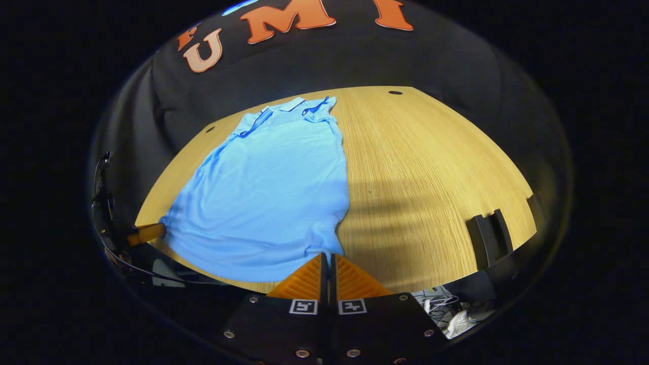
In camera coordinates, the spot at pixel (368,138) has a depth of 274 mm.
Given the spot at pixel (269,97) and the spot at pixel (433,206), the farther one from the lens is the spot at pixel (269,97).
The z-distance from the camera to the spot at pixel (349,280) is 94 mm.
The distance between the lens and the spot at pixel (188,193) is 257 mm.
Going straight from the spot at pixel (368,138) to the spot at pixel (364,295) covers 269 mm.
